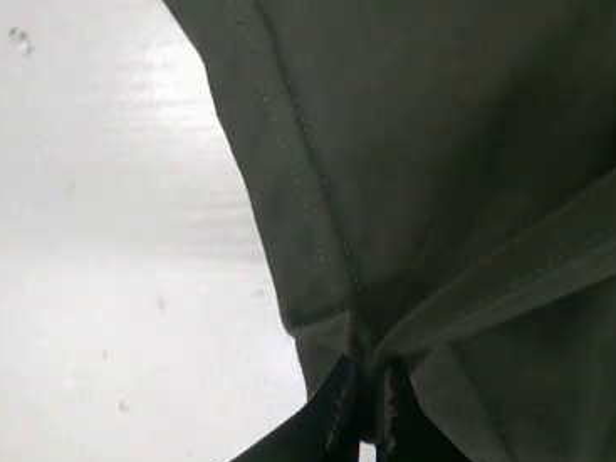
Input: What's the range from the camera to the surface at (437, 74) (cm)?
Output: 16.2
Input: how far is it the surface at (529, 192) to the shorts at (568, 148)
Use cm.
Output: 1.4
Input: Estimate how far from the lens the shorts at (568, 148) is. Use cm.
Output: 15.8
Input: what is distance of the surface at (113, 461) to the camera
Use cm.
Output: 23.4
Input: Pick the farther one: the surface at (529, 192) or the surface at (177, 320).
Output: surface at (177, 320)
